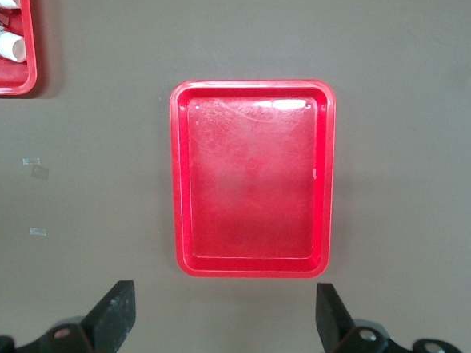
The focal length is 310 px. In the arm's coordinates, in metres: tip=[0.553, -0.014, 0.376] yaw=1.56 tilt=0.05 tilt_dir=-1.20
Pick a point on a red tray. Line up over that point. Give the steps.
Red tray: pixel (253, 141)
Going straight down, the gripper lands at: (250, 181)
Offset right in the picture ≈ 0.004 m
Offset up in the picture ≈ 0.070 m
Picture right, in the arm's axes = (cos(yaw), sin(yaw)) = (cos(1.56), sin(1.56)) = (0.011, 1.000)
Picture up, in the arm's axes = (-sin(yaw), cos(yaw)) = (-1.000, 0.011)
Move = offset right × picture right + offset up × picture up = 0.004 × (0.011, 1.000) + 0.070 × (-1.000, 0.011) = (-0.070, 0.005) m
Target = tip + move = (0.553, -0.014) + (-0.070, 0.005) = (0.483, -0.009) m
Distance to move = √((-0.070)² + 0.005²) = 0.070 m
Lined up before the move (within 0.02 m)? 0.070 ≥ 0.02, so no
